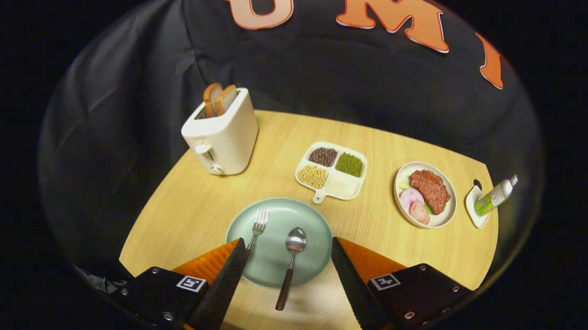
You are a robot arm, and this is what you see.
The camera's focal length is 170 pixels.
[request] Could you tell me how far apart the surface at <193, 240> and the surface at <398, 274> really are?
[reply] 15.6 in.
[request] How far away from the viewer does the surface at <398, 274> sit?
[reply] 2.5 in.
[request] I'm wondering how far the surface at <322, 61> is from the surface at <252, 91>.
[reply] 14.6 in.
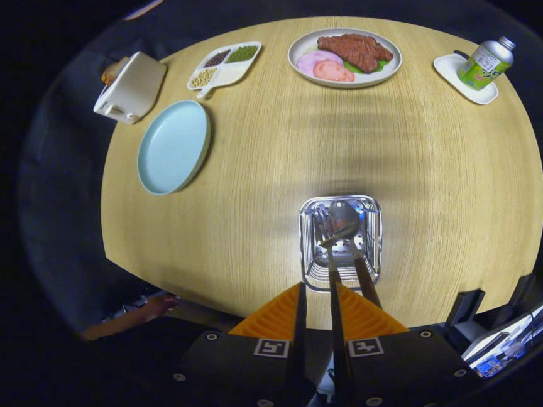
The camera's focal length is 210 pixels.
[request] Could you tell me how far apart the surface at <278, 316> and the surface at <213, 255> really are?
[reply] 10.6 in.
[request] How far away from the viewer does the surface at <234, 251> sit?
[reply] 12.9 in.
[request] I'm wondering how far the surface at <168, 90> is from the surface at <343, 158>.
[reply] 19.9 in.
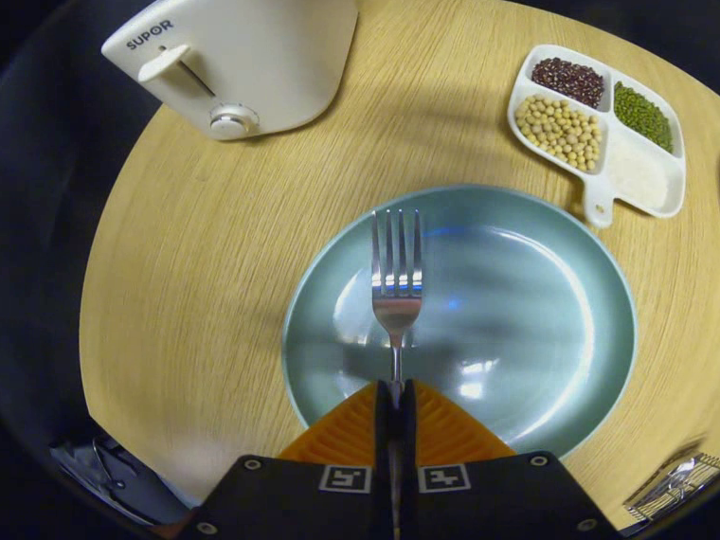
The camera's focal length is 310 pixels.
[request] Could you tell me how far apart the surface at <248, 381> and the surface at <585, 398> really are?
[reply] 9.1 in.
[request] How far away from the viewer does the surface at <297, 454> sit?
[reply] 3.2 in.
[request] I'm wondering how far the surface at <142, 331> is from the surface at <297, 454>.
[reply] 9.3 in.
